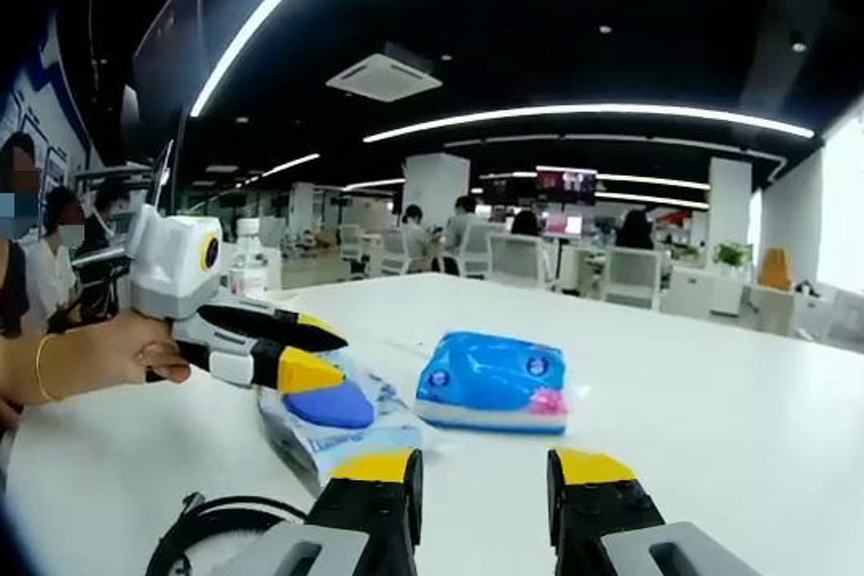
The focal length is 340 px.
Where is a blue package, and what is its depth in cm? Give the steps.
Pixel: (482, 382)
Edges: (419, 376), (563, 388)
Apparent size = √((563 − 419)² + (388 − 376)²) = 144 px
Physical size ≈ 12.6 cm
Distance from the camera = focal length × physical size / apparent size = 340 × 12.6 / 144 = 29.8 cm
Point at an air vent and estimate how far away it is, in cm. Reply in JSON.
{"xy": [381, 78], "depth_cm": 307.7}
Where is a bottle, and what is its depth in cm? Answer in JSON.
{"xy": [247, 275], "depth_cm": 35.8}
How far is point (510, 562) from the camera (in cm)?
14.6
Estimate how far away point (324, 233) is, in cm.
501.9
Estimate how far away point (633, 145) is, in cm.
469.1
